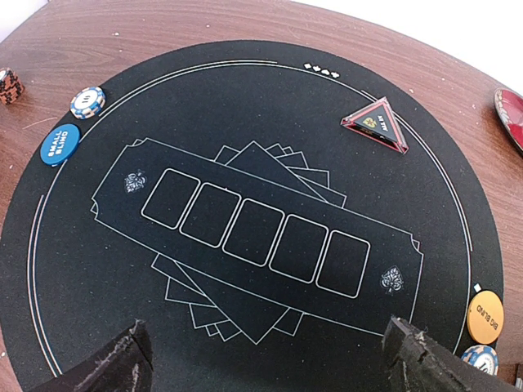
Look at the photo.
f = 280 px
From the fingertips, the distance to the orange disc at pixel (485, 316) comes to 213 millimeters.
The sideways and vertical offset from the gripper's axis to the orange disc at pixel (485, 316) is 191 millimeters to the right and 80 millimeters down.
